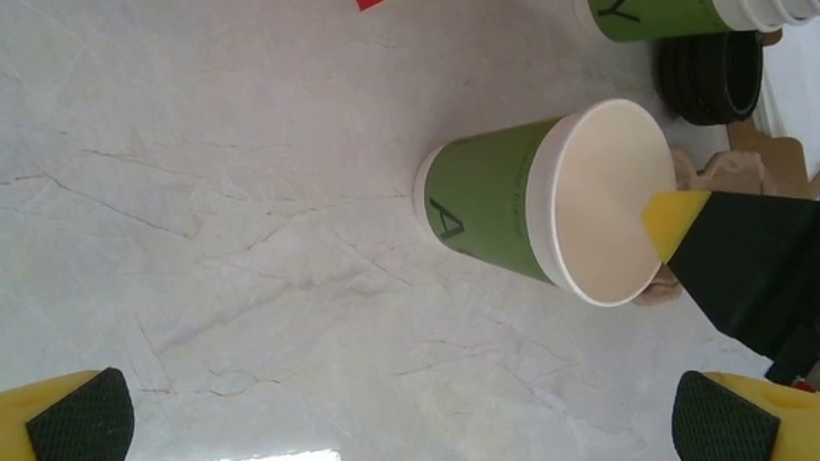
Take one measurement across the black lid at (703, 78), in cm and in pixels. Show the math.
Real size: about 8.2 cm
Edges: (655, 78), (761, 78)
Apparent size = 761 - 655 = 106 px
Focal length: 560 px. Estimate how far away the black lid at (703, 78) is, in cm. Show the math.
Distance = focal length * real size / apparent size = 560 * 8.2 / 106 = 43.3 cm
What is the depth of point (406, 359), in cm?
31.1
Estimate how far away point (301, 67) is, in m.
0.271
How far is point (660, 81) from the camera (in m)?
0.438
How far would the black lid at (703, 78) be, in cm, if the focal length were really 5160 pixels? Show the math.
Distance = focal length * real size / apparent size = 5160 * 8.2 / 106 = 399.2 cm
